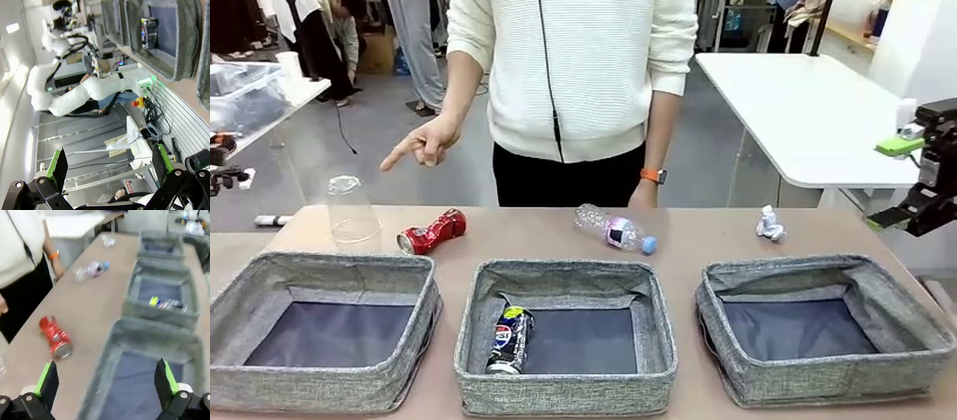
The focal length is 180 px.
Looking through the camera, point <147, 363> is about 0.423 meters away.
Looking through the camera, the red can at <54, 337> is about 0.440 meters away.
Looking through the camera, point <60, 304> is about 0.592 meters away.
Looking through the camera, point <128, 252> is about 0.877 meters away.
Looking through the camera, point <59, 368> is about 0.420 meters away.
Looking through the camera, point <94, 413> is about 0.328 meters away.
Depth-wise, of point <42, 354> and point <9, 274>, the nearer is point <42, 354>.
